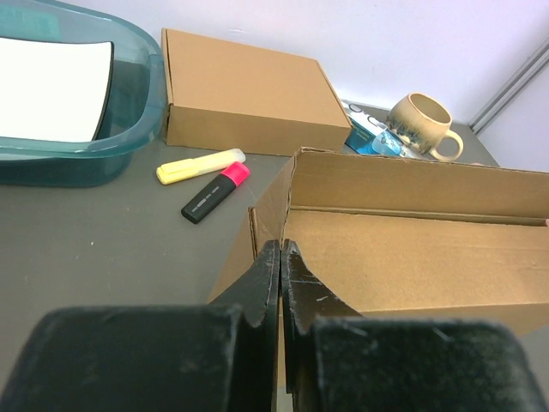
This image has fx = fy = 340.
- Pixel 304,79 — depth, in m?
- 0.533 m from the camera.
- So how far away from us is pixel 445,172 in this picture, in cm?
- About 18.5 cm.
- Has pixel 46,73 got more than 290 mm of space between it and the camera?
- Yes
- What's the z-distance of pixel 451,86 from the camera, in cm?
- Somewhere near 73.2 cm.
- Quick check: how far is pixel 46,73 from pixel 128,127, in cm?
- approx 10.1 cm
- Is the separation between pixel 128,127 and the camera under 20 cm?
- No
